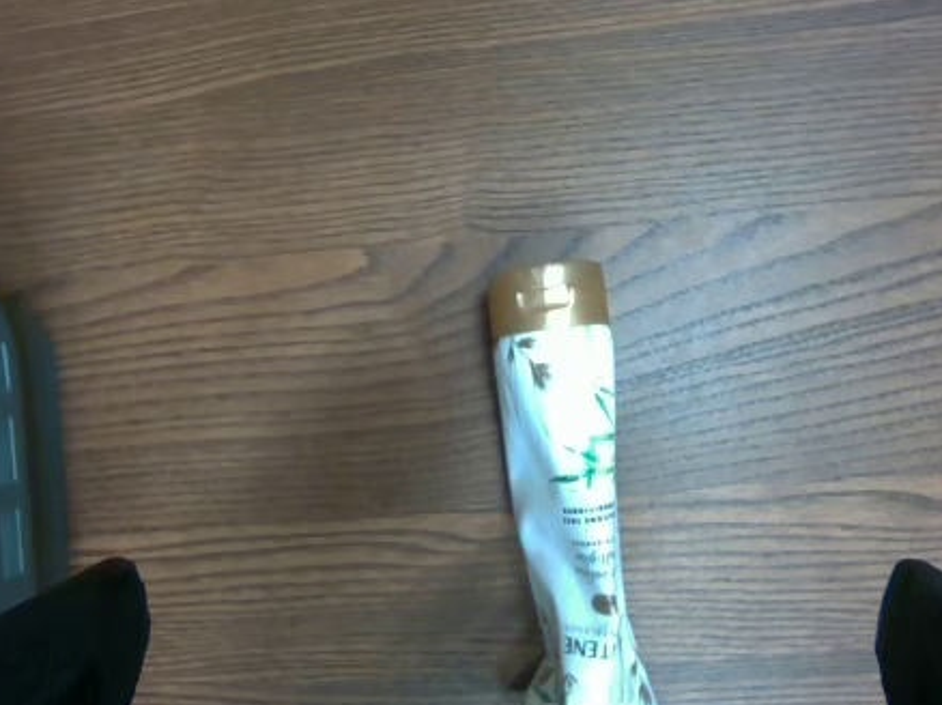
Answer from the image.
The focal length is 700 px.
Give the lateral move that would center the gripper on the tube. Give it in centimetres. right: 3.3 centimeters
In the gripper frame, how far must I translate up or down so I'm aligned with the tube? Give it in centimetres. down: 14.9 centimeters
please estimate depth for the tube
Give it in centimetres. 25.1 centimeters
